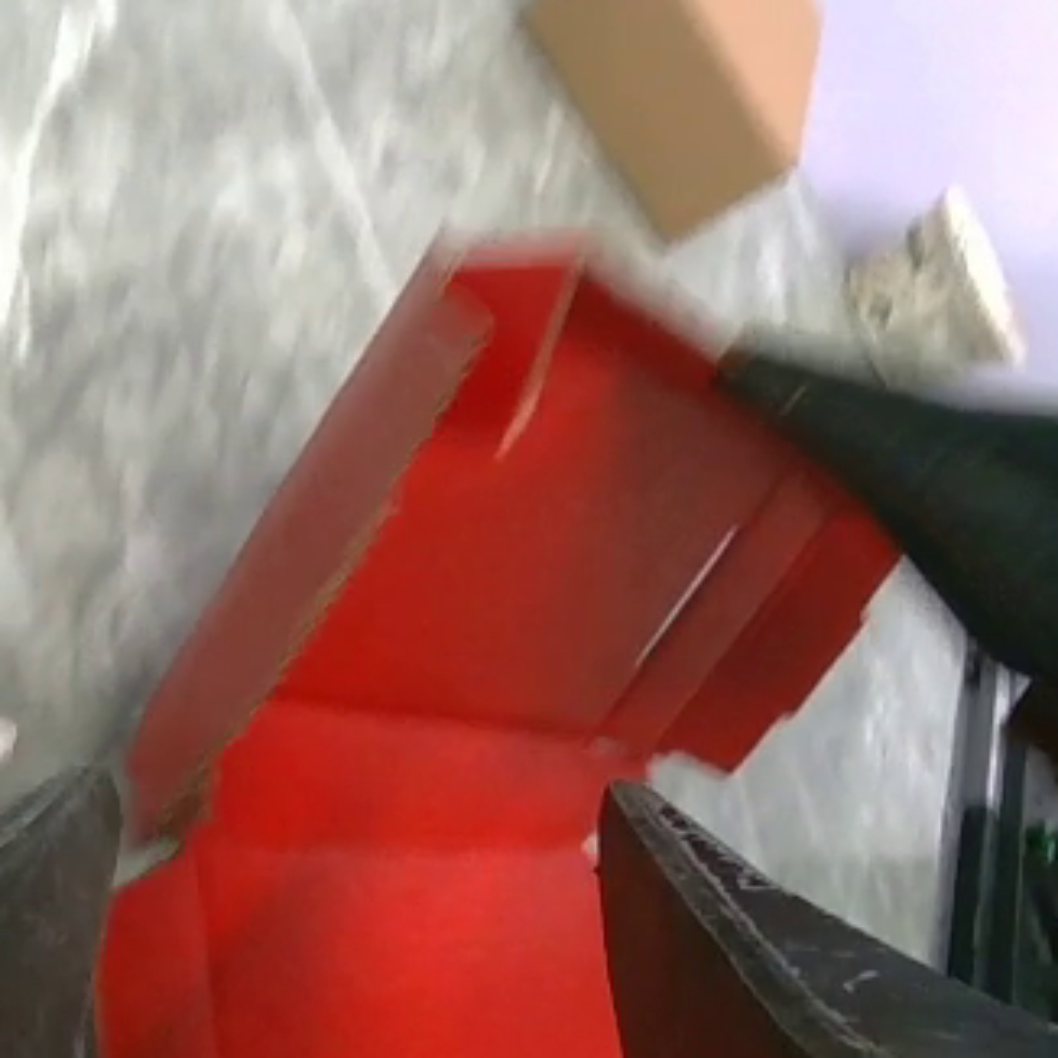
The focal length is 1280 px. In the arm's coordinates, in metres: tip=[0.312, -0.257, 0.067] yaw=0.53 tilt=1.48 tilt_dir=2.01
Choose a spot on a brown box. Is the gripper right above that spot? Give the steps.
Brown box: at (676, 27)
Going straight down, the gripper lands at: (86, 912)
Gap right in the image ≈ 0.131 m
Gap up in the image ≈ 0.314 m
Image right, in the arm's axes = (cos(yaw), sin(yaw)) = (cos(0.53), sin(0.53)) = (0.863, 0.506)
Image up, in the arm's axes = (-sin(yaw), cos(yaw)) = (-0.506, 0.863)
Move = gap right × image right + gap up × image up = 0.131 × (0.863, 0.506) + 0.314 × (-0.506, 0.863) = (-0.046, 0.337) m
Goal = tip + move = (0.312, -0.257) + (-0.046, 0.337) = (0.266, 0.080) m
Length of the move = √((-0.046)² + 0.337²) = 0.340 m
Lined up (within 0.02 m)? 0.340 ≥ 0.02, so no
